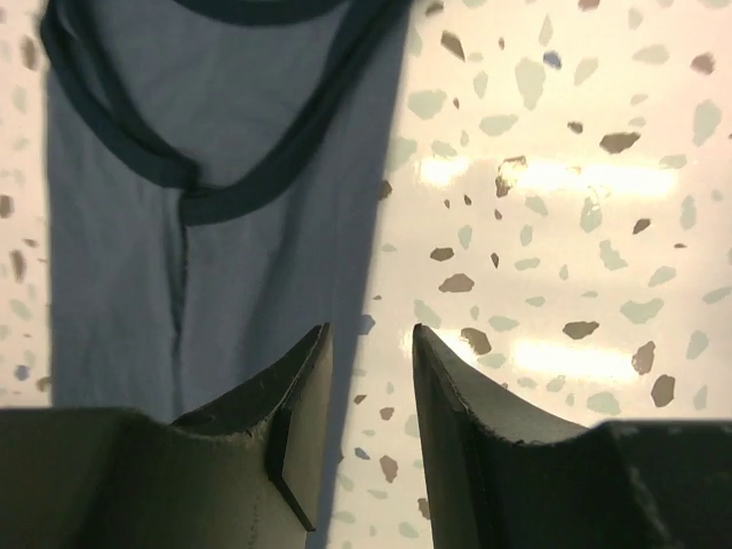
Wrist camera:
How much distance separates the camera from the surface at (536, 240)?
26.1 cm
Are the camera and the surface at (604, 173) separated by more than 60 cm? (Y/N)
N
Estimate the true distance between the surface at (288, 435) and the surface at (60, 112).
33.8 cm
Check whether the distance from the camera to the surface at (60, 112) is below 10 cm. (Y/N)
N
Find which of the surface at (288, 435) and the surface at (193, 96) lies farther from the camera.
The surface at (193, 96)
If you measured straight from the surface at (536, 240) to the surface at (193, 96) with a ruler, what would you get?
23.1 cm
